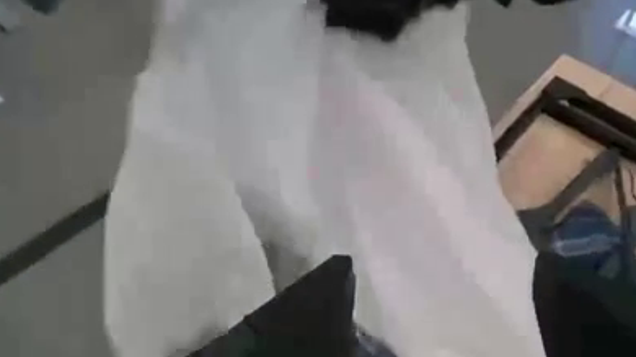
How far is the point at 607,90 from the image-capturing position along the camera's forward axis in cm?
86.4

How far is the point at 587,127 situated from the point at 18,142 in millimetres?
1767

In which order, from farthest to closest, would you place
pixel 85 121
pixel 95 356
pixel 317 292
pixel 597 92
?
1. pixel 85 121
2. pixel 95 356
3. pixel 597 92
4. pixel 317 292

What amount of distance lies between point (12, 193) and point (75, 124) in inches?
12.90

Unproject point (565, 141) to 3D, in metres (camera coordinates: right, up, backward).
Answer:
(0.399, 0.061, -0.807)

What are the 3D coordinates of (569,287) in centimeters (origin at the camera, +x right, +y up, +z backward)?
(4.2, -1.8, -8.3)

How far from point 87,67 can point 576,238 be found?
2.01 m

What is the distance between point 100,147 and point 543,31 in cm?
194.7

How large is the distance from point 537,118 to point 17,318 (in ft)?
4.44

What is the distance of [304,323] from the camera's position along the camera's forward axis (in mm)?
74

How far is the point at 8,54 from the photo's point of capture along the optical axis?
220.1 centimetres

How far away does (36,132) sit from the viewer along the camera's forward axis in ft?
6.30

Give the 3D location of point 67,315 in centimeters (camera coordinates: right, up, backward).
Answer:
(-63.5, -35.4, -146.2)

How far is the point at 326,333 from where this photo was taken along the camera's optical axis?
0.08 metres

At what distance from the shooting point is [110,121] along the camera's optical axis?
6.500ft

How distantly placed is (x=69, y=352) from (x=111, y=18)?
1.52m

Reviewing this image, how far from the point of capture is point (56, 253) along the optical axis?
5.224ft

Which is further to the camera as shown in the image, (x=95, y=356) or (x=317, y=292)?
(x=95, y=356)

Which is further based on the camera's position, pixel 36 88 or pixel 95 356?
pixel 36 88

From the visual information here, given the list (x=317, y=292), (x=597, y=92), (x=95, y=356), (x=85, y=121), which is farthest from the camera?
(x=85, y=121)

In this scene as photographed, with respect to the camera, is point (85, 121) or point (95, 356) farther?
point (85, 121)

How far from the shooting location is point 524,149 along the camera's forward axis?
2.600 ft

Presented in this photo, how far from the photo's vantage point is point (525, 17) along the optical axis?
2.48 metres
